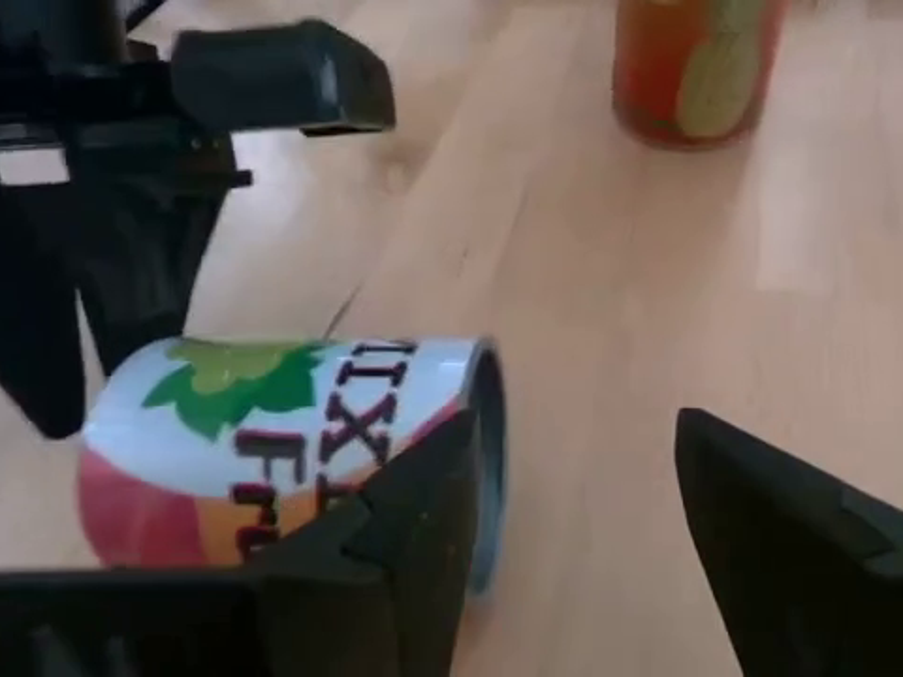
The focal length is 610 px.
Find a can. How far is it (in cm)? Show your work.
Position in the image: (697, 46)
Edges: (614, 74), (770, 74)
Size in pixels = 770 − 614 = 156 px
True size ≈ 6.1 cm
Depth = focal length × true size ÷ size in pixels = 610 × 6.1 ÷ 156 = 23.9 cm
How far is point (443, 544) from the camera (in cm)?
7.4
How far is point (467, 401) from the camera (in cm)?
12.9
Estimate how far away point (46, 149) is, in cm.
15.2
